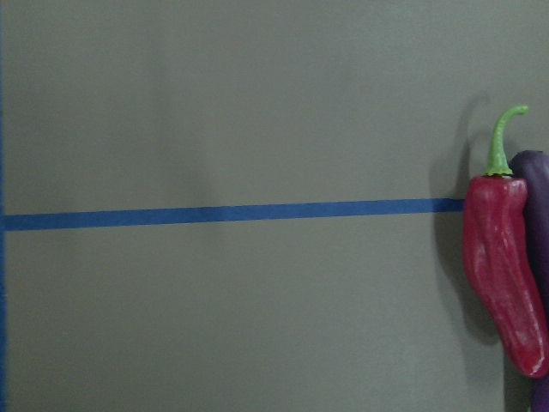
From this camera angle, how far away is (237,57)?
0.273 metres

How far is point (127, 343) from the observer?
26.9cm

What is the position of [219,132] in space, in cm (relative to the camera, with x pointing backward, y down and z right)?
(-27.3, -5.2, -3.8)

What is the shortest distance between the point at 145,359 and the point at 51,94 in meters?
0.186

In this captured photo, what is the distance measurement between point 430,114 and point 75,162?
250 mm

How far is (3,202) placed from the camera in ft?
0.839

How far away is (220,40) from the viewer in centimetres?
27.1

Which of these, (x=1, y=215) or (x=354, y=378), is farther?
(x=354, y=378)

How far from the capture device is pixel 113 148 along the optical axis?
26.4cm

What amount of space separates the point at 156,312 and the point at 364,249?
153 millimetres

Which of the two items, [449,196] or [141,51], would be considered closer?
[141,51]

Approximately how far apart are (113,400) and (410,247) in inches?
9.20

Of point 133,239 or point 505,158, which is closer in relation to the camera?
point 133,239

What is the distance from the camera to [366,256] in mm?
290

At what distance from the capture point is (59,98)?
25.8 cm

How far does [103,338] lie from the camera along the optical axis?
10.50 inches

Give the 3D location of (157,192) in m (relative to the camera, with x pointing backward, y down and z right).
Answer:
(-0.268, -0.010, -0.079)

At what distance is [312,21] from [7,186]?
0.232 m

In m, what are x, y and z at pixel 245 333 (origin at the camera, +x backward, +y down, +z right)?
(-0.279, 0.088, -0.020)

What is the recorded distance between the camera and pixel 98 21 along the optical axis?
26.0cm

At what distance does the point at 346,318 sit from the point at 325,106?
15.3 cm
